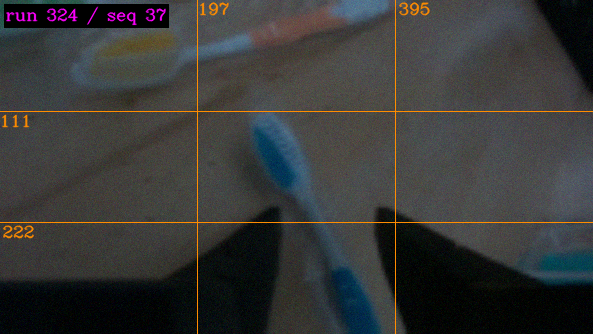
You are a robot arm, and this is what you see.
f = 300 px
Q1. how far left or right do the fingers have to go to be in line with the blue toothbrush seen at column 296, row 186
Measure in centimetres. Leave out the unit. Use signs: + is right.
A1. -1.1

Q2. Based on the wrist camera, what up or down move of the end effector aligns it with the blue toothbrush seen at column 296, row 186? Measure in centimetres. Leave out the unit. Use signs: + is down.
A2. -1.6

